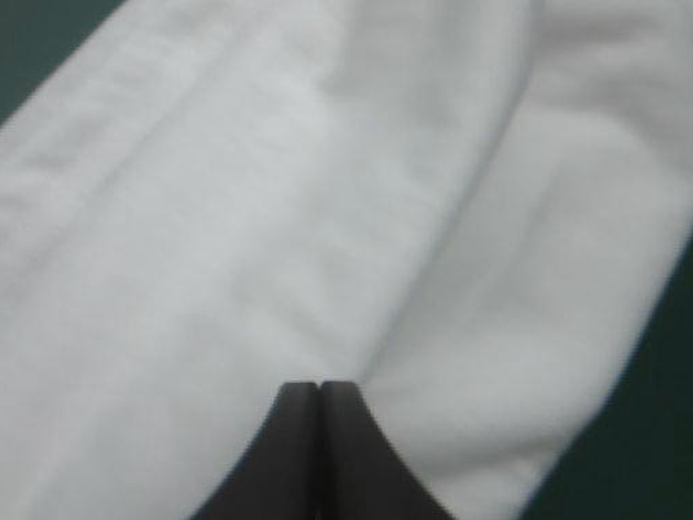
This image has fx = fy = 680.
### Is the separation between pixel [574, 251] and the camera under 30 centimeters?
yes

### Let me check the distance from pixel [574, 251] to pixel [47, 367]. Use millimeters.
around 142 millimeters

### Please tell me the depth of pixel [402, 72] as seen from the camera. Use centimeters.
around 19.2 centimeters

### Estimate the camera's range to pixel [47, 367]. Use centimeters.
around 15.3 centimeters

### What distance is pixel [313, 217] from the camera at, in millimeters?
around 179 millimeters

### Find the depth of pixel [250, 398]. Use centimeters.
around 16.5 centimeters

